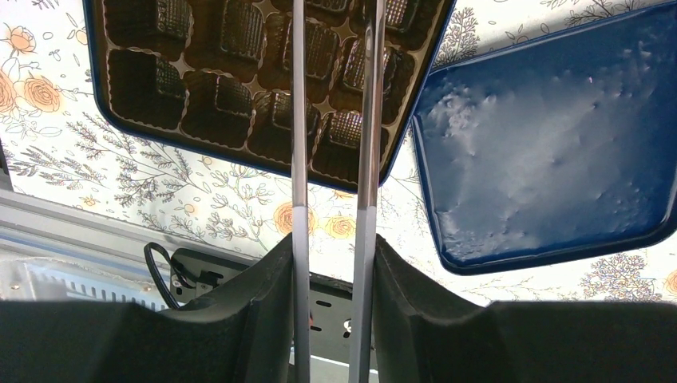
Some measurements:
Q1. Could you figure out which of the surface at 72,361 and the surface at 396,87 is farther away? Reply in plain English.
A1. Of the surface at 72,361 and the surface at 396,87, the camera is farther from the surface at 396,87.

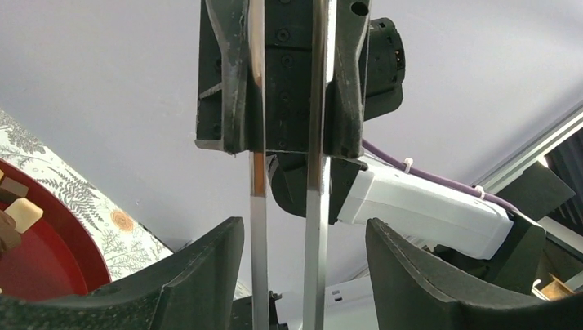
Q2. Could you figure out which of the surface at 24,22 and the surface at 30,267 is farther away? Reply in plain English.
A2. Of the surface at 24,22 and the surface at 30,267, the camera is farther from the surface at 24,22.

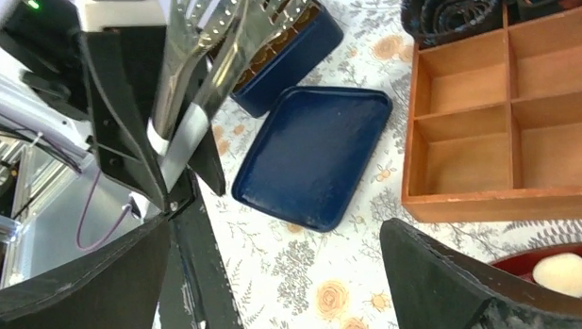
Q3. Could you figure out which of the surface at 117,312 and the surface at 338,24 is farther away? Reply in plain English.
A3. Of the surface at 117,312 and the surface at 338,24, the camera is farther from the surface at 338,24.

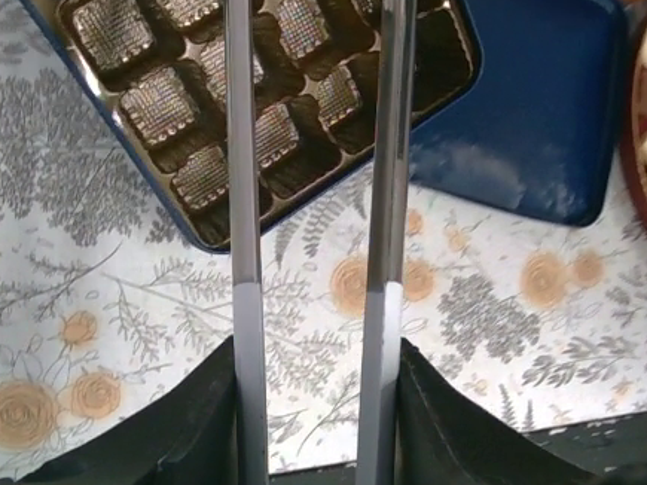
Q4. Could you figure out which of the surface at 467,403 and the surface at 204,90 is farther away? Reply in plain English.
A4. Of the surface at 467,403 and the surface at 204,90, the camera is farther from the surface at 204,90.

